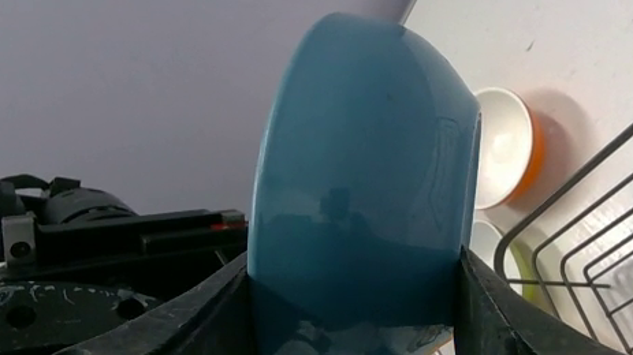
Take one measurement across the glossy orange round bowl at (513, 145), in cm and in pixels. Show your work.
True size: about 10.9 cm
Edge pixels: (509, 90), (509, 200)
Size in pixels = 200 - 90 = 110 px
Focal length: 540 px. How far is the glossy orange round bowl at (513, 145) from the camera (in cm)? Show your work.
Depth = focal length * true size / size in pixels = 540 * 10.9 / 110 = 53.5 cm
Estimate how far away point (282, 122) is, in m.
0.117
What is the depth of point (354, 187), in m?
0.116
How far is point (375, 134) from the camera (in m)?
0.119
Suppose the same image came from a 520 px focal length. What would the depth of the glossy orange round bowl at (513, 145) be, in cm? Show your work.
Depth = focal length * true size / size in pixels = 520 * 10.9 / 110 = 51.5 cm
